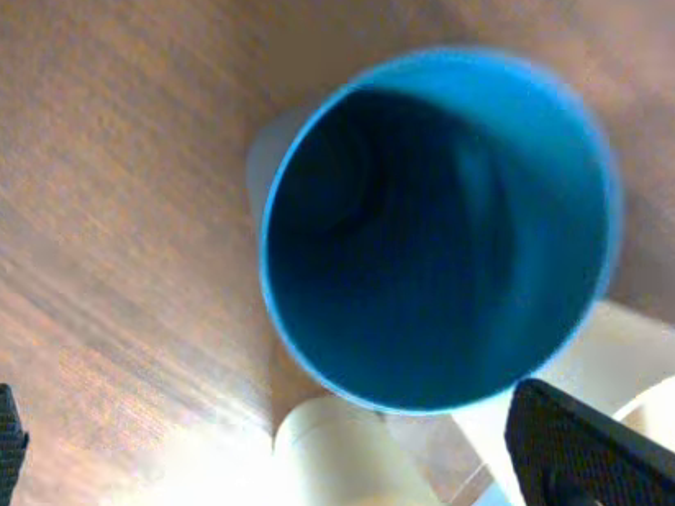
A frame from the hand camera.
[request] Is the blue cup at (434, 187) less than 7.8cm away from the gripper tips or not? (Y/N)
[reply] N.
